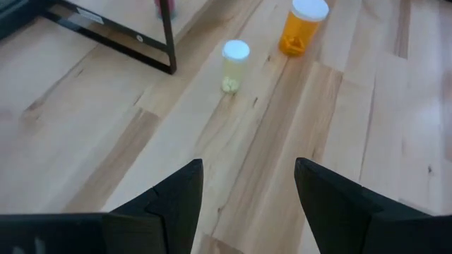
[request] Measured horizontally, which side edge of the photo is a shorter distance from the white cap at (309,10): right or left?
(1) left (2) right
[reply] (2) right
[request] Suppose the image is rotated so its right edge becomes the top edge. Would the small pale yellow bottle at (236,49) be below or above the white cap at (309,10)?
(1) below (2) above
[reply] (1) below
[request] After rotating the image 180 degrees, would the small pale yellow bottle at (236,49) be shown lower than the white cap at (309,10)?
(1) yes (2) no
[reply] (2) no
